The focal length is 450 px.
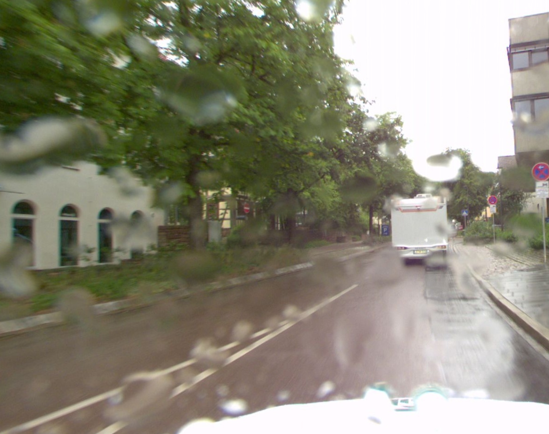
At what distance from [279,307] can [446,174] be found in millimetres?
54961

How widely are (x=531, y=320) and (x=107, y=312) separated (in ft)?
26.9

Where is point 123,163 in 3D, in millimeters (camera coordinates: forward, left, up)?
(10942, 2987, 1115)

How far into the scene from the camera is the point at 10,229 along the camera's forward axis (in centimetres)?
1847

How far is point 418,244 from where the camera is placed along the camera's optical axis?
648 inches

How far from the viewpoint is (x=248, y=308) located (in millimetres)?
9052

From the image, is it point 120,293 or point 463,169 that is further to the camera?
point 463,169

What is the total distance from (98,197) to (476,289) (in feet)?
55.8

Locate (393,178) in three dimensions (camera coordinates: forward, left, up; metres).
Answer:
(41.66, -11.46, 3.60)

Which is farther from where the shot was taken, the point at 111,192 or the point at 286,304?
the point at 111,192

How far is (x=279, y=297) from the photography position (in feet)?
33.1

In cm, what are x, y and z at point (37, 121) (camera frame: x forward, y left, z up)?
(1067, 440, 184)

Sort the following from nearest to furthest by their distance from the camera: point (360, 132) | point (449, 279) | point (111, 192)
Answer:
point (449, 279) < point (111, 192) < point (360, 132)

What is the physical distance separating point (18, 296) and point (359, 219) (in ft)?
155

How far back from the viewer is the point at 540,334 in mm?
5153

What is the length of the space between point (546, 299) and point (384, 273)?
6.89m

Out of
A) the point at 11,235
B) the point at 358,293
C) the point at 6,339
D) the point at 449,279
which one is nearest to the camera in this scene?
the point at 6,339

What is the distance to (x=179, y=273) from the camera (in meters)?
13.1

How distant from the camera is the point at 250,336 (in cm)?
649

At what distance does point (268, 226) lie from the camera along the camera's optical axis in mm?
42126

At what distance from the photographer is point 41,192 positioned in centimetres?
1956

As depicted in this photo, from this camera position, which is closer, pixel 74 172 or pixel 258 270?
pixel 258 270

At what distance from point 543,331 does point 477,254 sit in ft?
49.0
